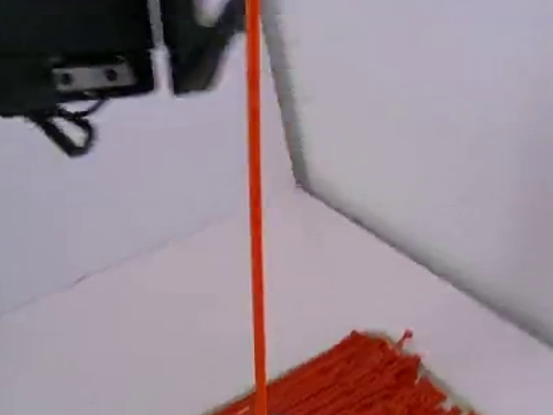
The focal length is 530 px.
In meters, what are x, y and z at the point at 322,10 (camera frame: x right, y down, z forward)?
(0.065, -0.284, 0.789)

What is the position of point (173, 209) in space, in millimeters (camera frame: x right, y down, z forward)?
(-183, 5, 931)

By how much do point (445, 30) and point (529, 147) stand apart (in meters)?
0.157

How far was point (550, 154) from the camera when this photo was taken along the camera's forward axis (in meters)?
0.517

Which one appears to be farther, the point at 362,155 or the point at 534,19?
the point at 362,155

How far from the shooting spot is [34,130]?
78.3 centimetres

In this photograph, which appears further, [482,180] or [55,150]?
[55,150]

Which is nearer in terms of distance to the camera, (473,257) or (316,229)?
(473,257)

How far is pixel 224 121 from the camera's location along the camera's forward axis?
36.21 inches

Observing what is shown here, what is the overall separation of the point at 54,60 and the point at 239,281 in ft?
1.990

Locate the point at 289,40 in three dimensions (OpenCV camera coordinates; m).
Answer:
(0.022, -0.277, 0.908)

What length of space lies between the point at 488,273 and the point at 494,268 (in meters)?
0.016

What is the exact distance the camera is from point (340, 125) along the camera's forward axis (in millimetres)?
854

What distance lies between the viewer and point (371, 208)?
85.8 centimetres

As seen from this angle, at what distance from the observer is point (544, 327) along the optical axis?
59.7 centimetres

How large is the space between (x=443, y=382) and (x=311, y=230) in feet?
1.267

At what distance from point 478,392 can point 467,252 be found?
7.84 inches

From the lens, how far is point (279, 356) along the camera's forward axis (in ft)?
2.087

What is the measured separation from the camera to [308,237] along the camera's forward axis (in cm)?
87.0

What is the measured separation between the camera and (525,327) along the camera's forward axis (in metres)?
0.623

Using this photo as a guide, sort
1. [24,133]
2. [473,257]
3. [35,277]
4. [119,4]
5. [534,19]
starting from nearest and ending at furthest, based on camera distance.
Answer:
[119,4] → [534,19] → [473,257] → [24,133] → [35,277]

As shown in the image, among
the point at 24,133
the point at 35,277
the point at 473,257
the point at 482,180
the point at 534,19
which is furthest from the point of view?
the point at 35,277

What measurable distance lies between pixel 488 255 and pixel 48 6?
1.879ft
